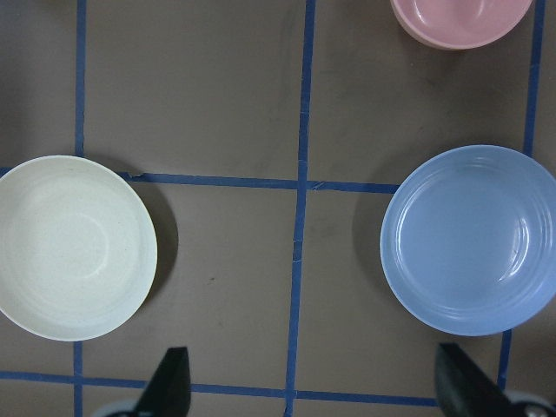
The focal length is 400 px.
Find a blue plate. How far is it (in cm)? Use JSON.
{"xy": [469, 239], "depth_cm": 43.8}
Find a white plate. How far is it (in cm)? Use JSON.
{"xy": [74, 248], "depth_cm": 45.0}
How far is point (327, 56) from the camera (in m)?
0.429
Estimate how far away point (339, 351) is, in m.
0.459
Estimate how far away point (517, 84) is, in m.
0.426
